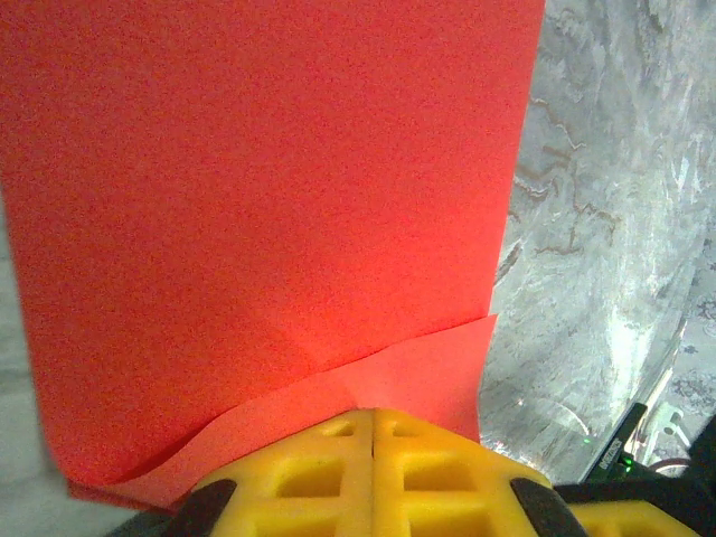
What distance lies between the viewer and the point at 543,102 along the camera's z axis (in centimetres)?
11.4

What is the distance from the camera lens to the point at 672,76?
0.200m

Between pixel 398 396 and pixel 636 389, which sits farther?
pixel 636 389

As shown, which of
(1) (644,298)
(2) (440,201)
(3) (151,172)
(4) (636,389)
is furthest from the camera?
(4) (636,389)

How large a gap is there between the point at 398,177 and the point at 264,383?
4.3 cm

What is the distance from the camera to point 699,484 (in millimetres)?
106

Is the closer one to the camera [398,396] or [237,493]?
[237,493]

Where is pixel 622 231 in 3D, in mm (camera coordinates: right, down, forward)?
(124, -18, 208)

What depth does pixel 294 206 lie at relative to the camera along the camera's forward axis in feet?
0.215

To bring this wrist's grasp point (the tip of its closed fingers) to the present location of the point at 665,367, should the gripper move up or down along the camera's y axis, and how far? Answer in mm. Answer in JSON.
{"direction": "down", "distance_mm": 82}

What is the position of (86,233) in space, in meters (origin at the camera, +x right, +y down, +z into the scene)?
(-0.030, -0.004, 0.047)

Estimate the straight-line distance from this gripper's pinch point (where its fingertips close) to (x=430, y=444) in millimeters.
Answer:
23

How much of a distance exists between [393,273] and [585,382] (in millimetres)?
197

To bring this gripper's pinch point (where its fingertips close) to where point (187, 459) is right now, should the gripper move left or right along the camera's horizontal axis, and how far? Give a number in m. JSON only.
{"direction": "left", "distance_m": 0.027}

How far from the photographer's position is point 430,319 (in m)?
0.102

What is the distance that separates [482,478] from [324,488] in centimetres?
2.6

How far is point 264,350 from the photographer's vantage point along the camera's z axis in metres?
0.069

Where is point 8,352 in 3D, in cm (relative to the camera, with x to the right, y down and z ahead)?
(-3.6, 0.9, 4.4)

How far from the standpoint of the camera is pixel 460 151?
9.2 cm

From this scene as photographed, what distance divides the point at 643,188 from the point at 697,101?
8.9cm

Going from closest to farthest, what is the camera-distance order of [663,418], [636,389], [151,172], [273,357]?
[151,172] < [273,357] < [636,389] < [663,418]

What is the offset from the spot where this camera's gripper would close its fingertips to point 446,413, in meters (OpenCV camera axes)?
(0.021, 0.004, 0.025)

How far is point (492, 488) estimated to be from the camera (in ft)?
0.198

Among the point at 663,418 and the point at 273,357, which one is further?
the point at 663,418

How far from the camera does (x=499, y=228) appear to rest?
114mm

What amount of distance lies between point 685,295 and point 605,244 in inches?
14.54

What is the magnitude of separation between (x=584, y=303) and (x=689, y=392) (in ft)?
1.759
